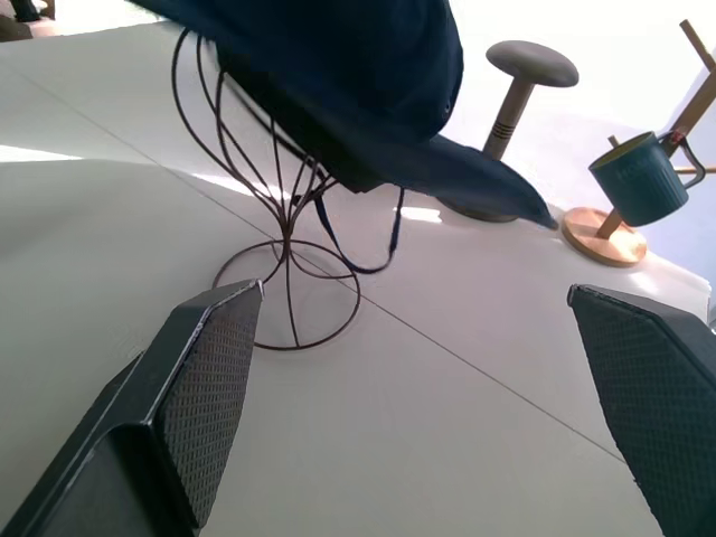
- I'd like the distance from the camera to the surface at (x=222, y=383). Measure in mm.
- ~77mm.
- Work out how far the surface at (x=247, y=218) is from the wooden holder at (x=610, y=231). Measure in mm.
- ~515mm.
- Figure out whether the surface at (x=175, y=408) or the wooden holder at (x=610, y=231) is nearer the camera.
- The surface at (x=175, y=408).
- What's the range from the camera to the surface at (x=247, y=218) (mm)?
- ~525mm.
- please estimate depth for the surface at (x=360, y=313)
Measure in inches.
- ~18.0in.
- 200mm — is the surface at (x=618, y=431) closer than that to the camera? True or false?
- True.
